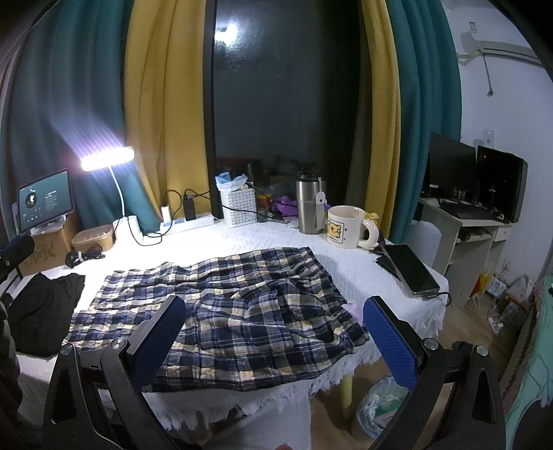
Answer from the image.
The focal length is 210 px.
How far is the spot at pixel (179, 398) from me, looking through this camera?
I'd say 186 millimeters.

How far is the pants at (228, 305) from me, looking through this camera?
I'd say 312 millimeters.

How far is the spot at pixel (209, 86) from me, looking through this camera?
I'd say 522 millimeters.

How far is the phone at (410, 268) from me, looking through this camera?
I'd say 371 millimeters.

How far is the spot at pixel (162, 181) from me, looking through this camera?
I'd say 636 millimeters.

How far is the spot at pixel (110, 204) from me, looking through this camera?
I'd say 561 millimeters.

